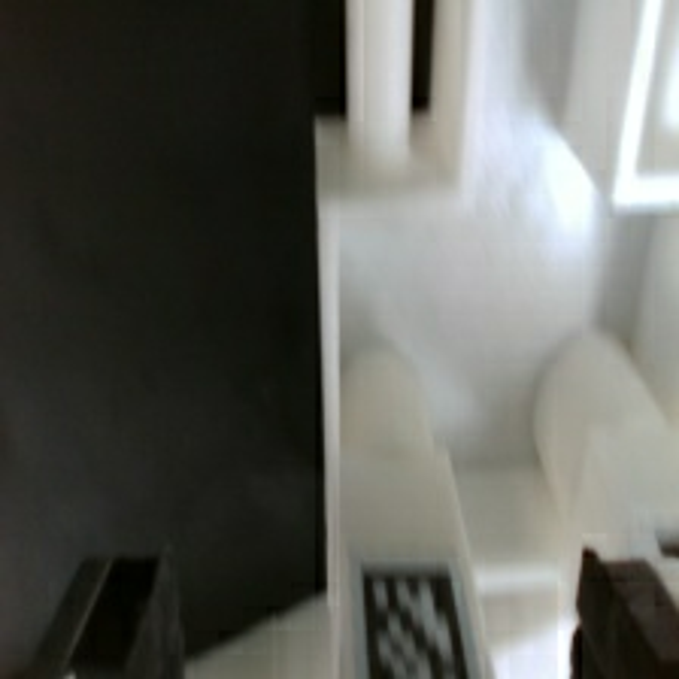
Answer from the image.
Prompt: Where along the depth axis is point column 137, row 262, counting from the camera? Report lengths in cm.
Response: about 14 cm

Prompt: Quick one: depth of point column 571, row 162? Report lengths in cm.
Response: about 13 cm

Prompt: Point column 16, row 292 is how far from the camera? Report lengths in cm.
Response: about 14 cm

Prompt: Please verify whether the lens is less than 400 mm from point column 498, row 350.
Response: yes

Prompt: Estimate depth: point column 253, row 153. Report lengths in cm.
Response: about 13 cm

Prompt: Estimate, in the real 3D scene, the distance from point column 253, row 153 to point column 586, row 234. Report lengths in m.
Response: about 0.10 m

